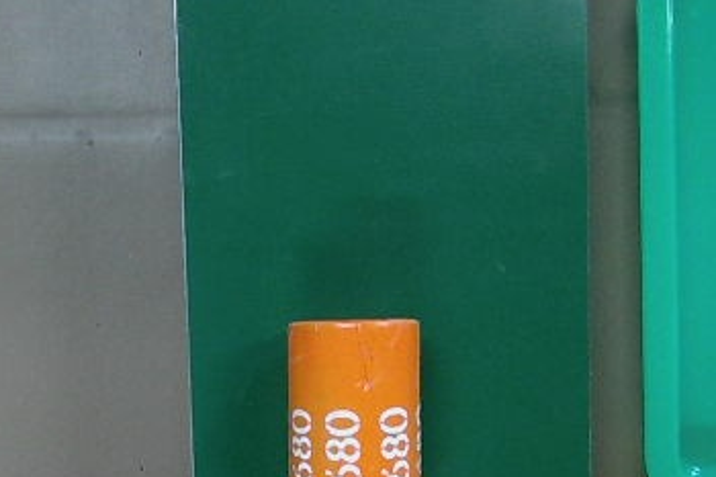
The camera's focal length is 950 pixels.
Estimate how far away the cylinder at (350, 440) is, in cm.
34.1
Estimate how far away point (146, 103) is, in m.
0.418
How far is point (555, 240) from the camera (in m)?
0.348
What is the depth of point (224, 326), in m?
0.351
